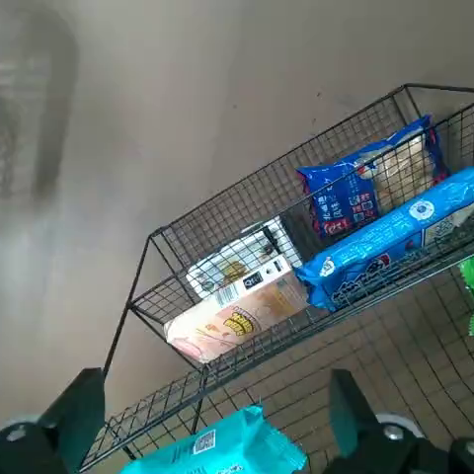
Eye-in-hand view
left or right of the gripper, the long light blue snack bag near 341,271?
The long light blue snack bag near 341,271? right.
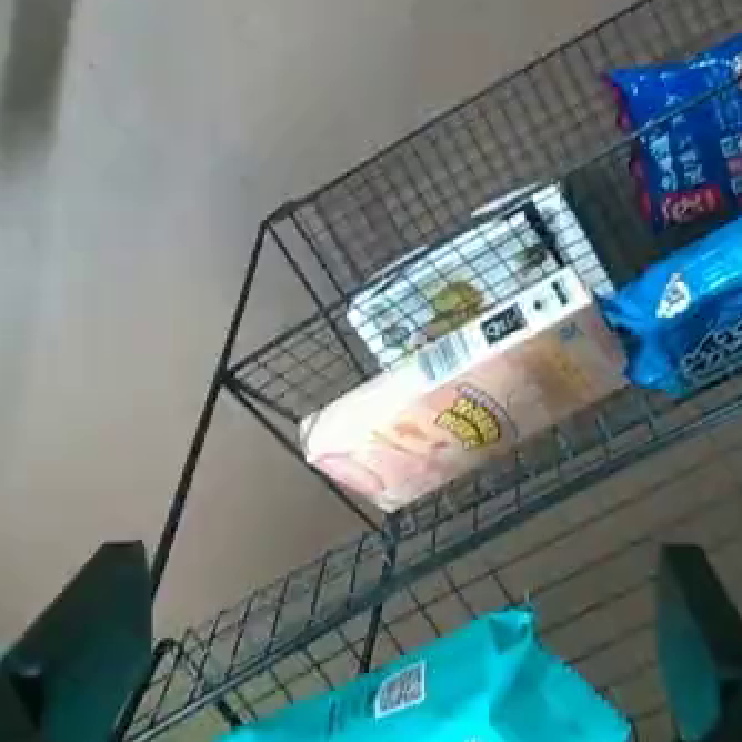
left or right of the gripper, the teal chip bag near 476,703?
The teal chip bag near 476,703? right.
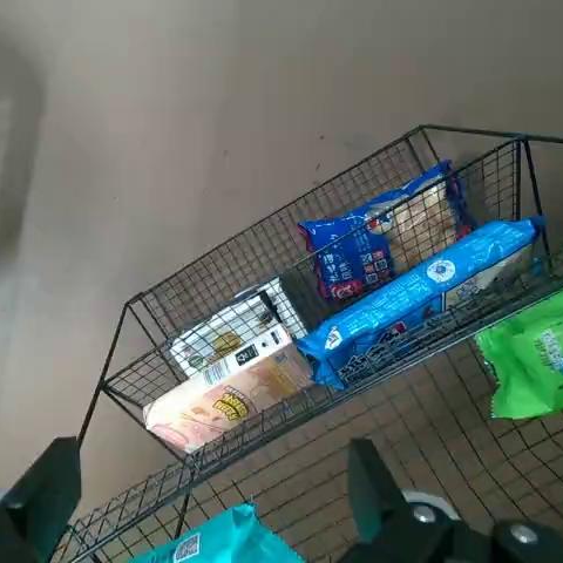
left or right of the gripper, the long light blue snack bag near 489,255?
The long light blue snack bag near 489,255? right.
